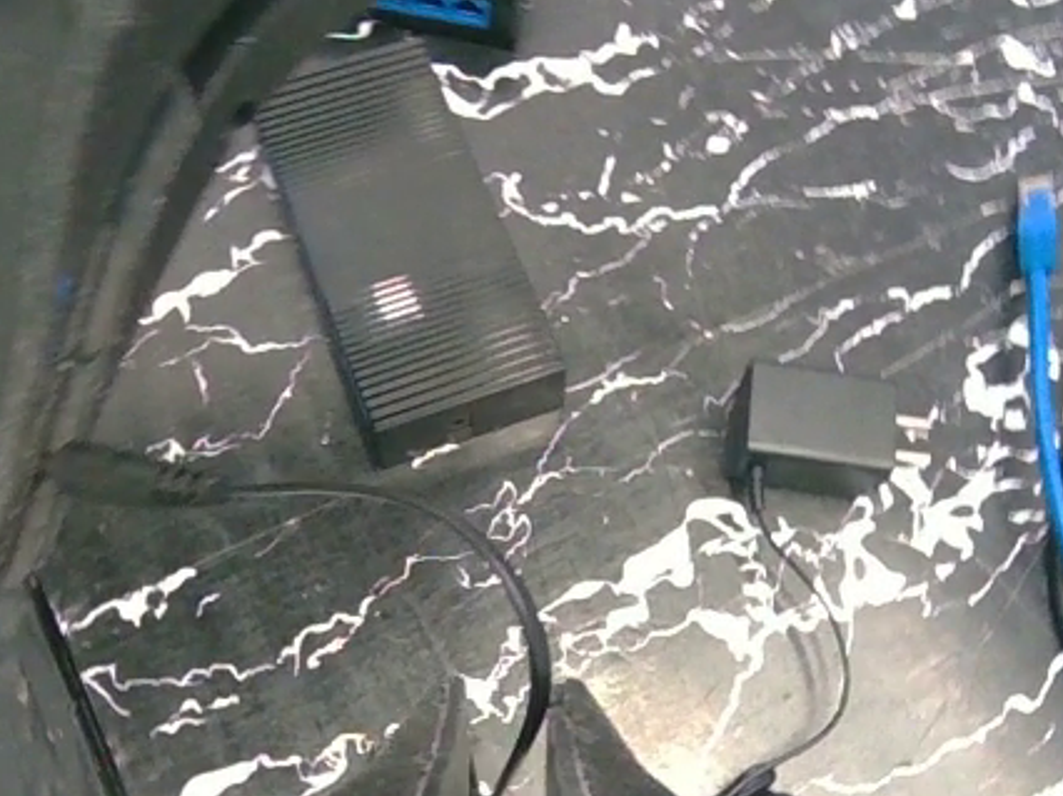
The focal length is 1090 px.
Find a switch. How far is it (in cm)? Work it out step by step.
Location: (420, 250)
Opposite edges: (307, 280), (497, 211)
Apparent span = √((497 − 307)² + (280 − 211)²) = 202 px
Real span ≈ 6.7 cm
Depth = focal length × real span ÷ apparent span = 1090 × 6.7 ÷ 202 = 36.2 cm
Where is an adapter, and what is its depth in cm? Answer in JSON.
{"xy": [822, 422], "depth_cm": 34.5}
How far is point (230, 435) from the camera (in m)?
0.364
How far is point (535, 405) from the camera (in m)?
0.362
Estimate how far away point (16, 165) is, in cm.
14.2
